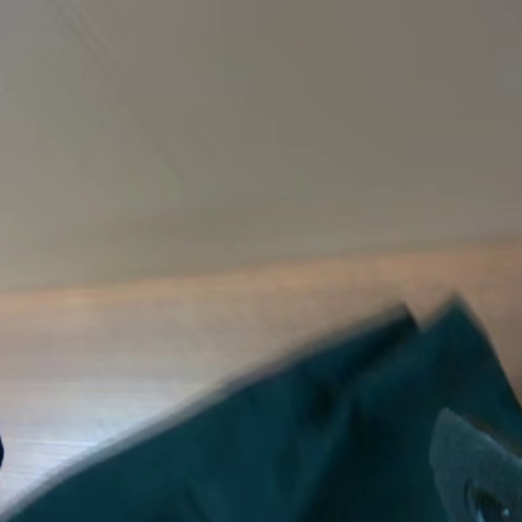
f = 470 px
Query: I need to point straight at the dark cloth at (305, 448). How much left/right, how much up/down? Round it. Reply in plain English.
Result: Depth aside, aligning with the dark cloth at (305, 448) needs a move of 5 centimetres right and 13 centimetres down.
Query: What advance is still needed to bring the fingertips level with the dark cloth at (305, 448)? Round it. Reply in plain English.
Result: The fingertips would draw level with the dark cloth at (305, 448) after a forward move of 12 centimetres.
